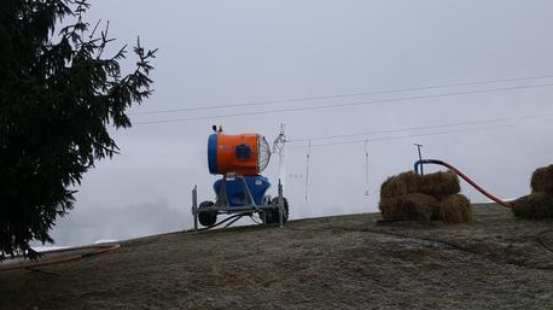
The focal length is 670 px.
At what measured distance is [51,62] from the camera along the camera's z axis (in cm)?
969

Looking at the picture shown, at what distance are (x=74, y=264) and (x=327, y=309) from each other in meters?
5.58

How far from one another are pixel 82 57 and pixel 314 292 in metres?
4.50

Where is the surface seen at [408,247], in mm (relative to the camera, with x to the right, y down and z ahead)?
(1929, 1356, 9727)

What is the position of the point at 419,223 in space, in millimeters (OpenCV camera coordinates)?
(2523, 1213, 11747)

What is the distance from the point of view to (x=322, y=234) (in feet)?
38.0

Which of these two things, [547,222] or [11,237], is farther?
[547,222]

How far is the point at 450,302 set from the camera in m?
7.81

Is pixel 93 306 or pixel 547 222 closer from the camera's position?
pixel 93 306

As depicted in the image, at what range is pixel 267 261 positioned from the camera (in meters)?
9.74

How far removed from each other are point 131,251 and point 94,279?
248 cm

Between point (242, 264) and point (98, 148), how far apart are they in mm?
2632

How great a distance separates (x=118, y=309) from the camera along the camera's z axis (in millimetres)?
8404

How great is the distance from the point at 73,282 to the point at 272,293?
333 centimetres

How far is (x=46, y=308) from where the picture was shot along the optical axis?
8.78 metres

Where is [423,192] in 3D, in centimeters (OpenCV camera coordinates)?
(273, 70, 1240)

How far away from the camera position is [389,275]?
877cm

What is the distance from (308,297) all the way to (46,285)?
4191mm

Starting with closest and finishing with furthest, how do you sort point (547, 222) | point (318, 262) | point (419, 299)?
point (419, 299)
point (318, 262)
point (547, 222)

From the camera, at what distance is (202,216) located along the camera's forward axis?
15640 millimetres

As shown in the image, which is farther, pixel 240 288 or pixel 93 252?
pixel 93 252

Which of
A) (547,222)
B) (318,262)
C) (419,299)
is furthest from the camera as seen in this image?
(547,222)

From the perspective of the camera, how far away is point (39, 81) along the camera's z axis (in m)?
9.18
